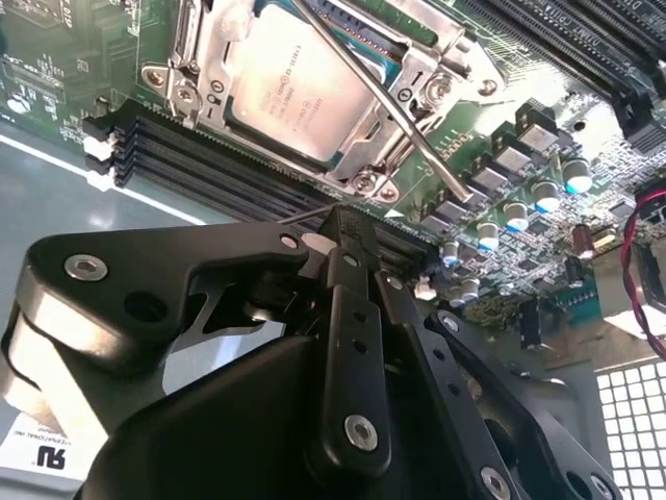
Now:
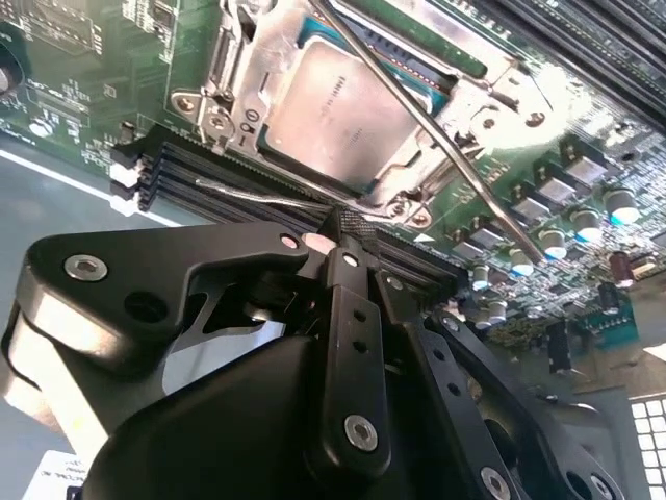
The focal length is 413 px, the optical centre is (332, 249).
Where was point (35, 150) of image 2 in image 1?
[16, 128]
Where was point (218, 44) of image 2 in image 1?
[180, 14]
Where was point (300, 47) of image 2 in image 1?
[256, 15]
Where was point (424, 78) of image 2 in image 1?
[377, 47]
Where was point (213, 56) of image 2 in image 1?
[177, 27]
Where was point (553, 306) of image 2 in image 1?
[523, 283]
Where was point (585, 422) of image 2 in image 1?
[554, 396]
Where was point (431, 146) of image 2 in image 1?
[389, 117]
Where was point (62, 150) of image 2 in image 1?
[41, 127]
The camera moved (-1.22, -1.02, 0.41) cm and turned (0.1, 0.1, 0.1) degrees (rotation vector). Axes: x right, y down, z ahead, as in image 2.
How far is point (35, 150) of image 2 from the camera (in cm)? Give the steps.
In image 1: (16, 128)
Lens distortion: small
Without the rotation = (16, 128) rotated by (-0.1, -0.1, -0.1) degrees = (15, 129)
Parallax in y = 129 - 150 = -21 px
Pixels from centre = 129 - 249 = -120 px
Depth = (focal length · move down - pixels from centre · move ahead) / parallax = (413 · (-1.02) - (-120) · 0.41) / (-21) = (-421.26 - (-49.2)) / (-21) = -372.06 / (-21) = 17.7 cm
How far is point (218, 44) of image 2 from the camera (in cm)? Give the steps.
In image 1: (180, 14)
Lens distortion: small
Without the rotation = (180, 14) rotated by (-0.1, -0.1, -0.1) degrees = (179, 15)
Parallax in x = 179 - 218 = -39 px
Pixels from centre = 179 - 332 = -153 px
Depth = (focal length · move right - pixels from centre · move ahead) / parallax = (413 · (-1.22) - (-153) · 0.41) / (-39) = (-503.86 - (-62.73)) / (-39) = -441.13 / (-39) = 11.3 cm
